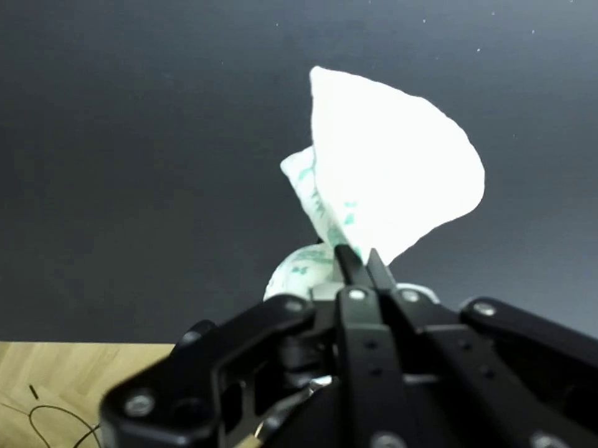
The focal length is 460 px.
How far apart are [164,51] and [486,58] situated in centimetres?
31.8

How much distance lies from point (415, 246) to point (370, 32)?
0.761 feet

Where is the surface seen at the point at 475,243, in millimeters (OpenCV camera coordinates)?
(192, 22, 510)

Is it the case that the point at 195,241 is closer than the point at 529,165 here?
No

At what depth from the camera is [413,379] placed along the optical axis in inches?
3.91

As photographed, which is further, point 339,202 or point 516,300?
point 516,300

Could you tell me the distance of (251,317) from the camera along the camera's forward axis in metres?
0.114

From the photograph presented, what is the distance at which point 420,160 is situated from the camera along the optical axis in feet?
0.547

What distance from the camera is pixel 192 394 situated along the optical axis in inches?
3.43

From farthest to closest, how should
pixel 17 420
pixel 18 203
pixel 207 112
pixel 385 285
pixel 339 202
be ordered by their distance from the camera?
pixel 17 420, pixel 18 203, pixel 207 112, pixel 339 202, pixel 385 285

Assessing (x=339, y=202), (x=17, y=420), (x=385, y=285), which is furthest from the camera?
(x=17, y=420)

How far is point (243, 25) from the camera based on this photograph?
0.452m

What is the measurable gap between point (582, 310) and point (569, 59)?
274 mm

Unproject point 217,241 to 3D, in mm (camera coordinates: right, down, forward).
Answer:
(-101, 22, 560)

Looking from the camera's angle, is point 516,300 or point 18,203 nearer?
point 516,300

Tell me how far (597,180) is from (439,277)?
0.181 metres

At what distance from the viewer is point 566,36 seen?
16.38 inches

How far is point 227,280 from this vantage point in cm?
58.2

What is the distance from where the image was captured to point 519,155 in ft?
1.524

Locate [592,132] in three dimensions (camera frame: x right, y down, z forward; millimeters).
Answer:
(275, -86, 446)

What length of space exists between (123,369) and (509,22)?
1.781 m

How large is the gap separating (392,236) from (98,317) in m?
0.592

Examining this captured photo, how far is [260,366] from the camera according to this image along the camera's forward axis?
0.112 meters
